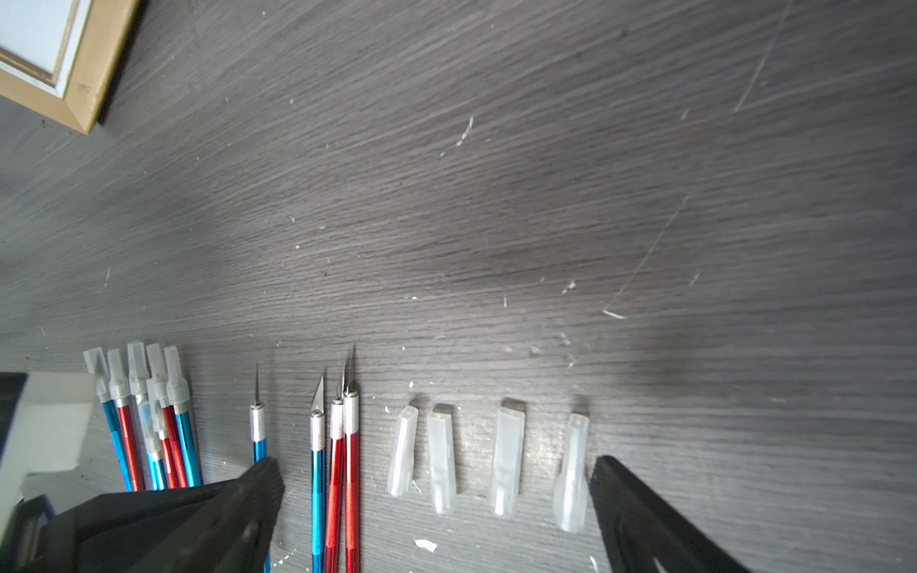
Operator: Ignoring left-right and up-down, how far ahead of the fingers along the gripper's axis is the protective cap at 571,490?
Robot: 2.0cm.
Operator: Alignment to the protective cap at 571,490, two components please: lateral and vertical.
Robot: Right by 5.1cm / down by 3.9cm.
